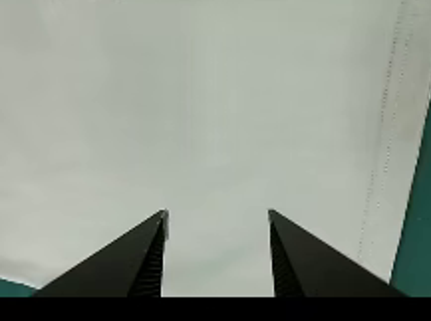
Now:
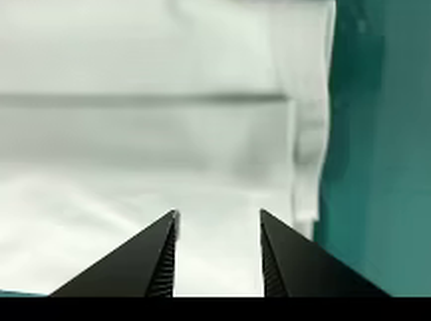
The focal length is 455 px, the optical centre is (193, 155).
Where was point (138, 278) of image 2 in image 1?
on the gripper
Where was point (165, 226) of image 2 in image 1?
on the gripper
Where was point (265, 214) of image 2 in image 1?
on the gripper
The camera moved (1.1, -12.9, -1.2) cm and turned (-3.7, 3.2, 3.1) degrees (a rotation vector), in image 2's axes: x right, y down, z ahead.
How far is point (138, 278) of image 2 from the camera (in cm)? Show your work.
In image 1: it moves with the camera, so can't triangulate
Depth ≈ 11.5 cm
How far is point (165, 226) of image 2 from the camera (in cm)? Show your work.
In image 1: it moves with the camera, so can't triangulate
Depth ≈ 14.9 cm
